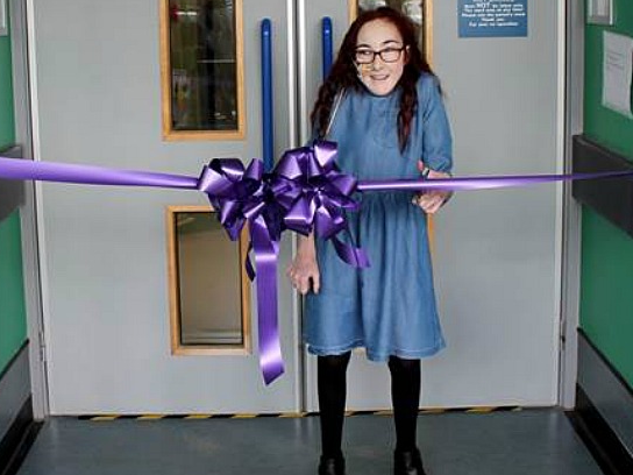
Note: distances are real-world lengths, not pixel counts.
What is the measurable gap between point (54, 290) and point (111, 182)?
1.23 metres

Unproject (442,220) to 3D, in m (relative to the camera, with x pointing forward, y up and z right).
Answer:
(4.10, 0.06, 0.42)

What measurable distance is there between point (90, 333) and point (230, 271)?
52cm

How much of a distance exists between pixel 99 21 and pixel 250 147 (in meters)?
0.63

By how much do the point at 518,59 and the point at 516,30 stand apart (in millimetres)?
94

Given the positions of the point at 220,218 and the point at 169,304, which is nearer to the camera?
the point at 220,218

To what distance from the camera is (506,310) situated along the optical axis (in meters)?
4.17

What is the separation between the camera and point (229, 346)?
417cm

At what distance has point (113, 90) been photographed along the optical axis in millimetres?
4014

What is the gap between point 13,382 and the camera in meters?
3.94

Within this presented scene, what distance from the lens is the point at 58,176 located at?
291 cm

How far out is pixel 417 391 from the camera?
11.6ft

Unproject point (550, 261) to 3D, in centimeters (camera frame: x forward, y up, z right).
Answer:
(415, -8, 78)

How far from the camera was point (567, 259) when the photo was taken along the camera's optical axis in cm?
414

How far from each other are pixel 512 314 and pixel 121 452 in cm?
137

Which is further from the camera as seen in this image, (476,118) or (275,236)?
(476,118)

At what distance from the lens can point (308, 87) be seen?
13.1ft

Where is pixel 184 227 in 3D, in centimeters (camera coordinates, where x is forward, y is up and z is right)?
(410, 3, -44)

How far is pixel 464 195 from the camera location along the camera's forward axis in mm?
4093

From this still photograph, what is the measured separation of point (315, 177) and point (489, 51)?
114cm
